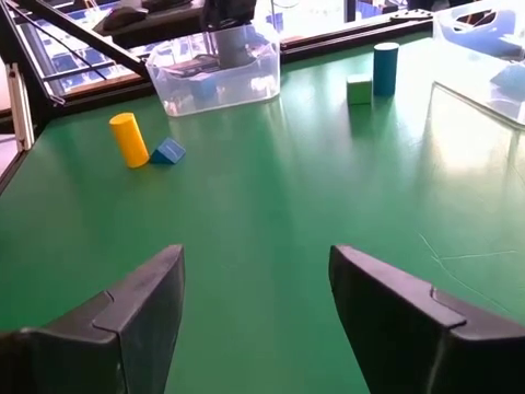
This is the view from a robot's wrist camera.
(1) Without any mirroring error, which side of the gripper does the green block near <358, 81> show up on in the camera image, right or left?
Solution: right
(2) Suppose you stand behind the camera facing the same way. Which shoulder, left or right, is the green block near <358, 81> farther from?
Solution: left
